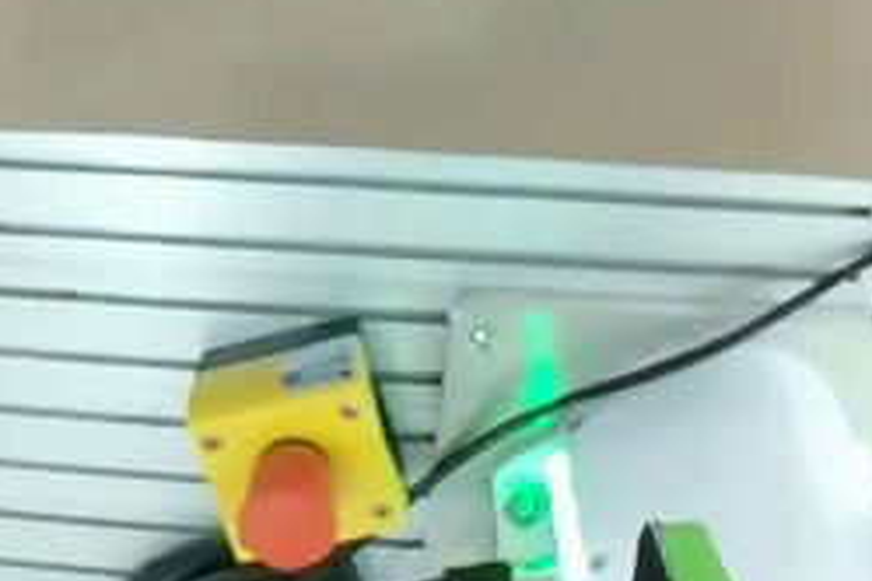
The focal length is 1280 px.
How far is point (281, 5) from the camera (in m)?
0.35
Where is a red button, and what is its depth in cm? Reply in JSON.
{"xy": [292, 481], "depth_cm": 47.5}
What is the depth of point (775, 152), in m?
0.36
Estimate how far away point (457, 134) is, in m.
0.36
